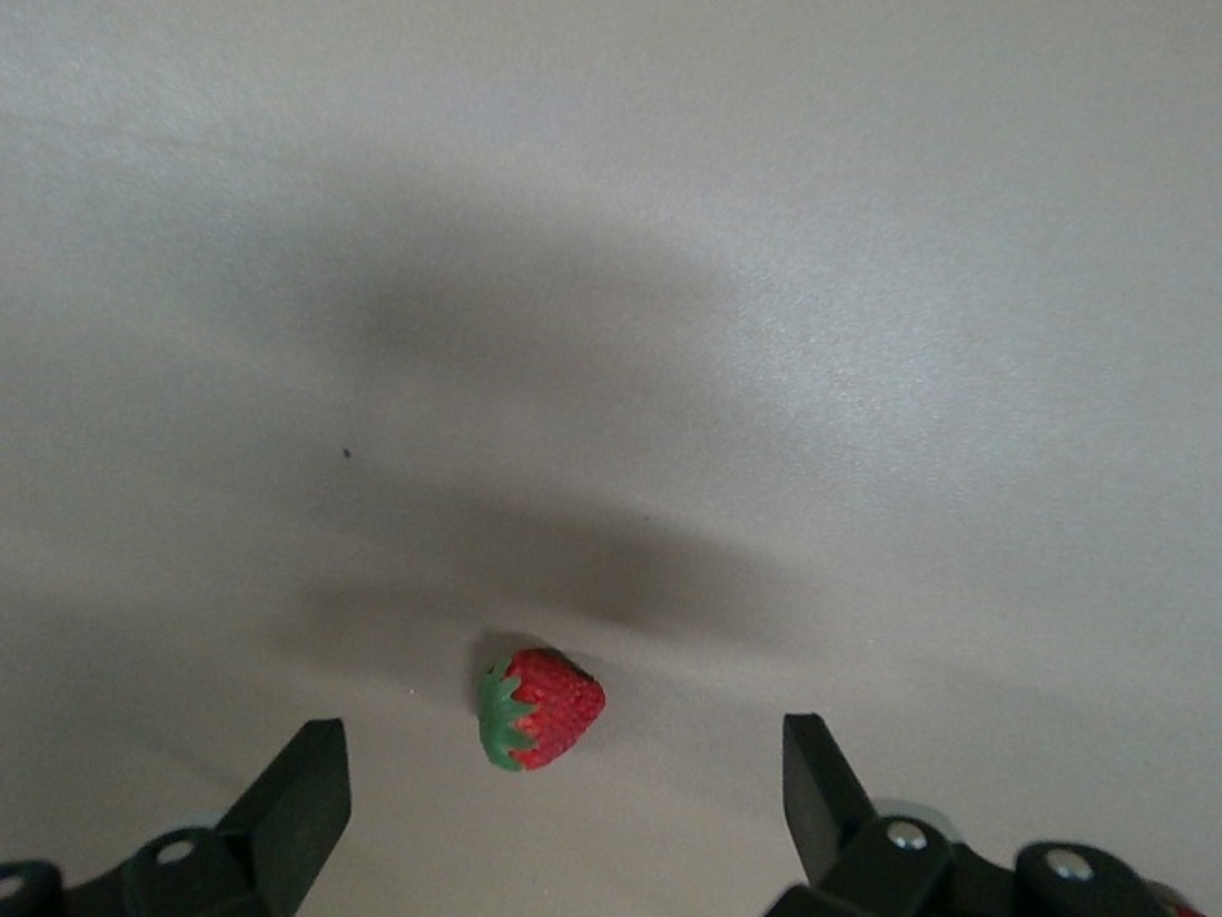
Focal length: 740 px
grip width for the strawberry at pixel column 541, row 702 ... 3.2 cm
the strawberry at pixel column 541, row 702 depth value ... 19.5 cm
